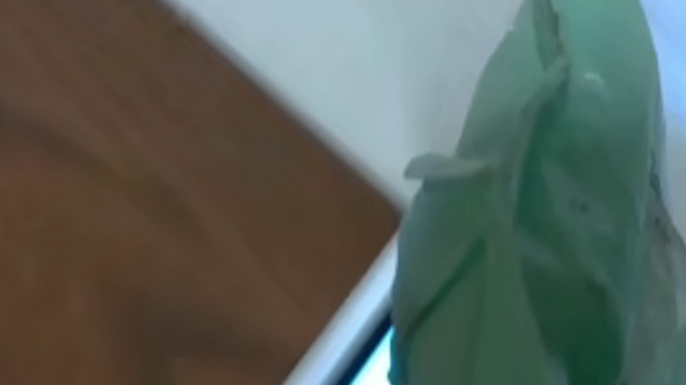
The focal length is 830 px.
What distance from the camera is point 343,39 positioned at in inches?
11.24

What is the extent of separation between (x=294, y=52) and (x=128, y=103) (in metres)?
0.07

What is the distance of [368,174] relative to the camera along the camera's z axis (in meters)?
0.33

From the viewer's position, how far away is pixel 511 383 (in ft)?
0.24

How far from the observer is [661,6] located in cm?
20.4

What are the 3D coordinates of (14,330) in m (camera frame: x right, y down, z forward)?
(-0.096, 0.041, 0.272)

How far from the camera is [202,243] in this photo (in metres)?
0.30

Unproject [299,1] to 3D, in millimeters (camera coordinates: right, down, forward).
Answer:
(-13, -65, 287)

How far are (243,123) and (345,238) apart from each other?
6.0 centimetres

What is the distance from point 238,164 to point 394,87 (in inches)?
2.83

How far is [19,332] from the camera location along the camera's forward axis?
27.2cm

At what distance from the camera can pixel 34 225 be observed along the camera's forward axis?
290 mm

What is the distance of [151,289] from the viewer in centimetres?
29.0

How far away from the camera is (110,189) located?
0.996 ft

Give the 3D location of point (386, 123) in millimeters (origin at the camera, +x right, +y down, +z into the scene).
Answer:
(17, -25, 297)
